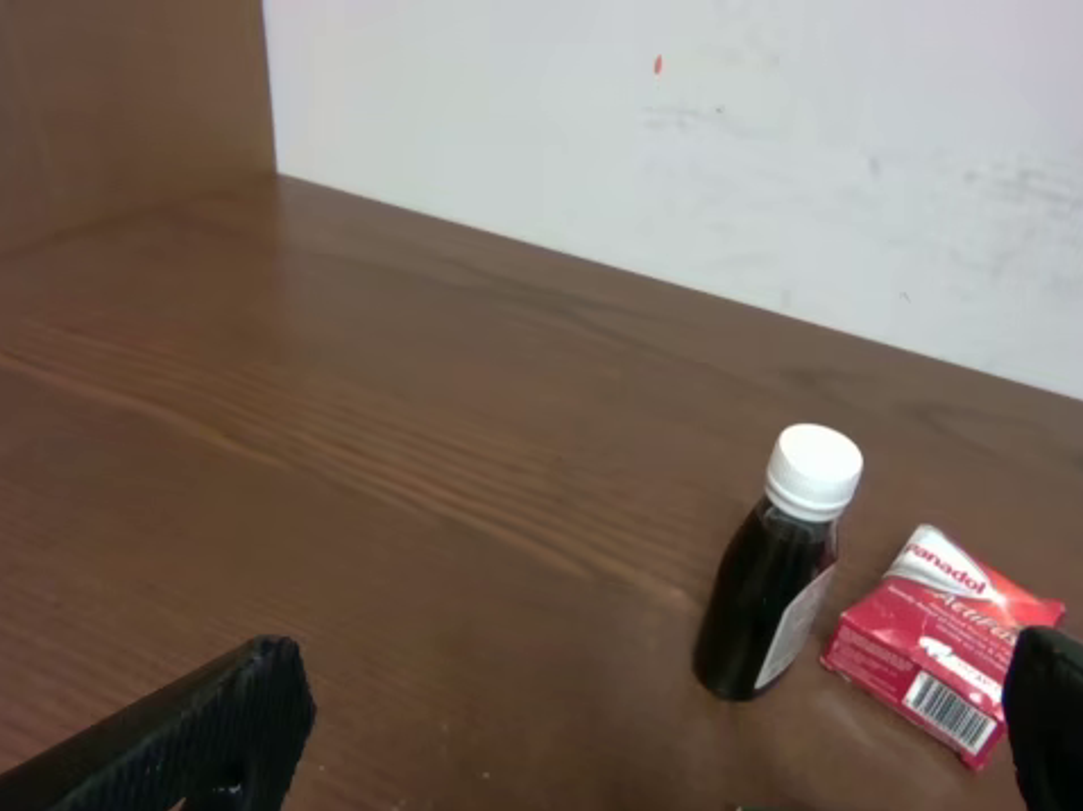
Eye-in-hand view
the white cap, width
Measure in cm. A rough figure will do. A grasp on the white cap requires a jaw opening of about 3 centimeters.
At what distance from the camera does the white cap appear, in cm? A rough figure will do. Relative to the camera, the white cap sits at a depth of 24 centimeters.
